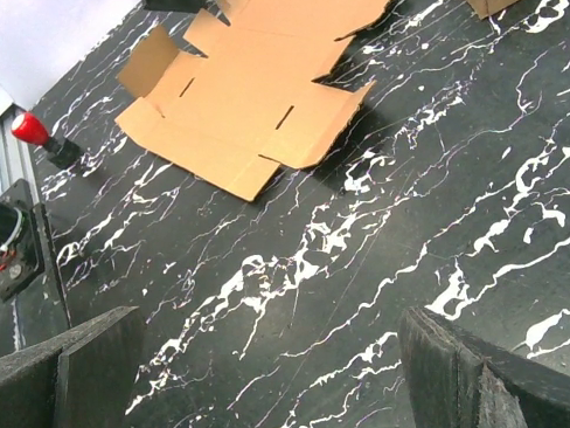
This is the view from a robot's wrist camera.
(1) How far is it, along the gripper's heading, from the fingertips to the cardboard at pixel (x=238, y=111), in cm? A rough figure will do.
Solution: Around 36 centimetres forward.
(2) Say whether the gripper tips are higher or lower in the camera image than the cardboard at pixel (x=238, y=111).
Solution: In the camera image, the gripper tips appear lower than the cardboard at pixel (x=238, y=111).
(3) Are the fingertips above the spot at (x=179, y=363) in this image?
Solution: Yes.
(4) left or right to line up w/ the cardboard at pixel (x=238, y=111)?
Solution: Left.
